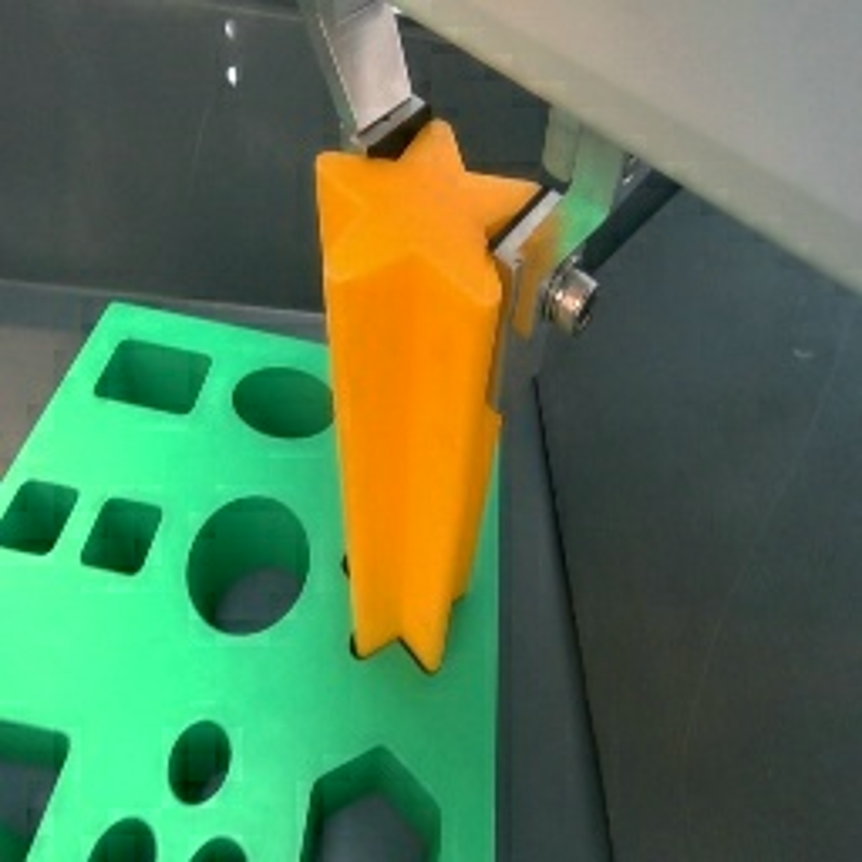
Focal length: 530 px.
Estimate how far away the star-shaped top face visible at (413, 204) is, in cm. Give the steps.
Physical size ≈ 4.3 cm
Edge pixels: (327, 190), (506, 219)
Size in the image = √((506 - 327)² + (219 - 190)²) = 181 px
Distance = focal length × physical size / size in the image = 530 × 4.3 / 181 = 12.6 cm
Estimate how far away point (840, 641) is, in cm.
19.9
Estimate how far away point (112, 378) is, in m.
0.285
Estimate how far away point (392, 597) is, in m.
0.194
